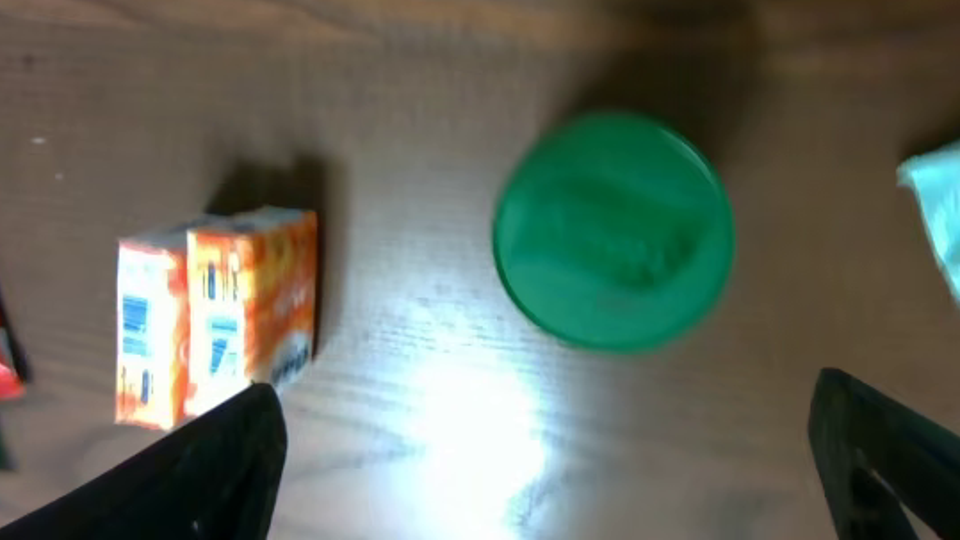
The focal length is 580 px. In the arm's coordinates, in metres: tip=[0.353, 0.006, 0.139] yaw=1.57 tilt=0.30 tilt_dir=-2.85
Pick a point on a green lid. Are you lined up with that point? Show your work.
Green lid: pixel (613, 230)
Spot straight below the gripper: (556, 308)
Gap right in the picture ≈ 0.015 m
Gap up in the picture ≈ 0.022 m
Picture right, in the arm's axes = (cos(yaw), sin(yaw)) = (cos(1.57), sin(1.57)) = (0.001, 1.000)
Picture up, in the arm's axes = (-sin(yaw), cos(yaw)) = (-1.000, 0.001)
Move = gap right × picture right + gap up × picture up = 0.015 × (0.001, 1.000) + 0.022 × (-1.000, 0.001) = (-0.022, 0.015) m
Target = tip + move = (0.353, 0.006) + (-0.022, 0.015) = (0.331, 0.021) m
Length of the move = √((-0.022)² + 0.015²) = 0.027 m
Lined up (within 0.02 m)? 0.027 ≥ 0.02, so no
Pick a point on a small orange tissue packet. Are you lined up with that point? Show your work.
Small orange tissue packet: pixel (252, 253)
Spot straight below the gripper: (556, 308)
Gap right in the picture ≈ -0.112 m
Gap up in the picture ≈ 0.005 m
Picture right, in the arm's axes = (cos(yaw), sin(yaw)) = (cos(1.57), sin(1.57)) = (0.001, 1.000)
Picture up, in the arm's axes = (-sin(yaw), cos(yaw)) = (-1.000, 0.001)
Move = gap right × picture right + gap up × picture up = -0.112 × (0.001, 1.000) + 0.005 × (-1.000, 0.001) = (-0.005, -0.112) m
Target = tip + move = (0.353, 0.006) + (-0.005, -0.112) = (0.348, -0.106) m
Length of the move = √((-0.005)² + (-0.112)²) = 0.112 m
Lined up (within 0.02 m)? 0.112 ≥ 0.02, so no
